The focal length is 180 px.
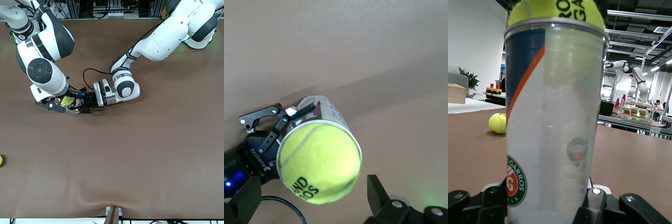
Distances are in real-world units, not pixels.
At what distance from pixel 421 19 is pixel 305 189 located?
0.346 m

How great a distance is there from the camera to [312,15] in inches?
11.96

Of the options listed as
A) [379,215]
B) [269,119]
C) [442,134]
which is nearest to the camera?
[379,215]

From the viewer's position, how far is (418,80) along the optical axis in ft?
1.229

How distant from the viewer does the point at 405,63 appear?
35.8 cm

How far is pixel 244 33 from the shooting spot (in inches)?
11.67

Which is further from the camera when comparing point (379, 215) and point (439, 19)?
point (439, 19)

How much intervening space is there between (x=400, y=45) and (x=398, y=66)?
0.039m

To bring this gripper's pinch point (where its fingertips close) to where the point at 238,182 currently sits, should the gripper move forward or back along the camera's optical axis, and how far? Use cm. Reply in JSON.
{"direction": "forward", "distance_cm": 6.9}

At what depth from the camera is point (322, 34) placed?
0.317 meters

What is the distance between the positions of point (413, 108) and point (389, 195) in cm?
21.6

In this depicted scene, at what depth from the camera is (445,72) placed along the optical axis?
1.238 ft

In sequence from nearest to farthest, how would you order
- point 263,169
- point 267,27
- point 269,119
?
point 263,169 < point 267,27 < point 269,119

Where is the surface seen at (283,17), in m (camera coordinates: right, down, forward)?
(-0.088, -0.160, 0.298)

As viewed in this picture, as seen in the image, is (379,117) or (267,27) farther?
(379,117)

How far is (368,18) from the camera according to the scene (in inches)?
12.59

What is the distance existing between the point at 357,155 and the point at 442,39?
31.4 centimetres

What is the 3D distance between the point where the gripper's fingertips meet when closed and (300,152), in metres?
0.027

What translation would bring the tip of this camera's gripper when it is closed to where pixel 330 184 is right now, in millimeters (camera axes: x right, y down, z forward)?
(14, 7, 5)

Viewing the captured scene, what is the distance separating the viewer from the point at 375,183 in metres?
0.133

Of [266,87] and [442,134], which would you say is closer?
[266,87]

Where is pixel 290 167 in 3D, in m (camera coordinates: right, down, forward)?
(-0.044, 0.052, 0.168)

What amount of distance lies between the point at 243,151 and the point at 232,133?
0.132 meters

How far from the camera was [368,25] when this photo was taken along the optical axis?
32.4 cm

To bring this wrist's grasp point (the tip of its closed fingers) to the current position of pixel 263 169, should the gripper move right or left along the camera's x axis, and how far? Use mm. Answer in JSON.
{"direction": "left", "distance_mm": 85}

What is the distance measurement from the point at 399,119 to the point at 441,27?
19.2cm

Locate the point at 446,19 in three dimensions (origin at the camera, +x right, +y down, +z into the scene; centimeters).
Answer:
(20.4, -17.1, 34.2)
